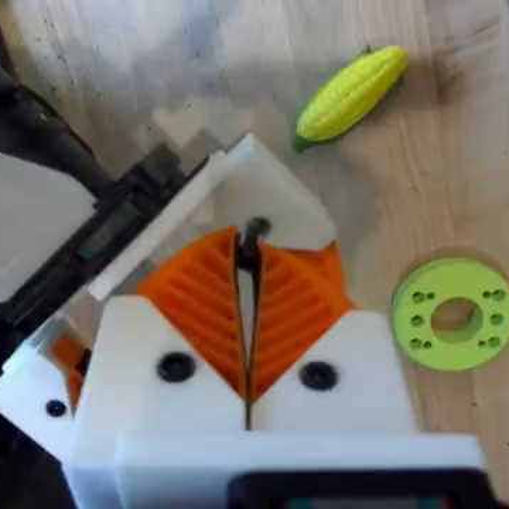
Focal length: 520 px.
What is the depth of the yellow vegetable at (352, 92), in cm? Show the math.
Real span ≈ 9.1 cm
Edge pixels: (293, 143), (403, 50)
Span in the image = √((403 − 293)² + (143 − 50)²) = 144 px
Distance = focal length × real span ÷ span in the image = 520 × 9.1 ÷ 144 = 32.9 cm
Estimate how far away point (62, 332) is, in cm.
25.4
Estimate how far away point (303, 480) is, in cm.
10.0
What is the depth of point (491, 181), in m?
0.374
